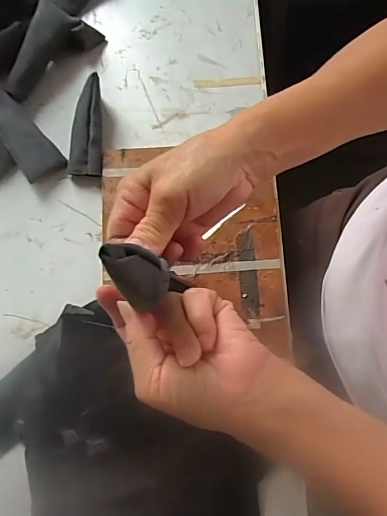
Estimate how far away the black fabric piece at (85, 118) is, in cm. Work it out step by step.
Edge pixels: (91, 73), (91, 178)
Physical span ≈ 10.8 cm
Span in pixels = 178 − 73 = 105 px
Focal length ≈ 410 px
Depth = focal length × physical span / span in pixels = 410 × 10.8 / 105 = 42.2 cm
